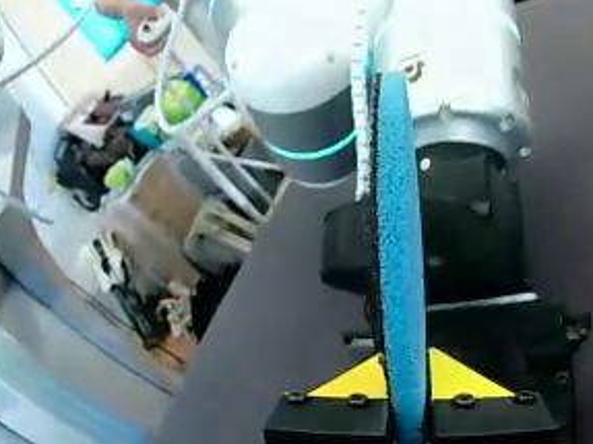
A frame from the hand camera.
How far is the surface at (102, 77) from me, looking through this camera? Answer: About 2.30 m
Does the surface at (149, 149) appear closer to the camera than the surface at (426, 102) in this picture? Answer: No
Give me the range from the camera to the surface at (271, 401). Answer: About 0.36 m
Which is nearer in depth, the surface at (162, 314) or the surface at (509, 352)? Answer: The surface at (509, 352)
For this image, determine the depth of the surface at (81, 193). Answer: About 2.26 m
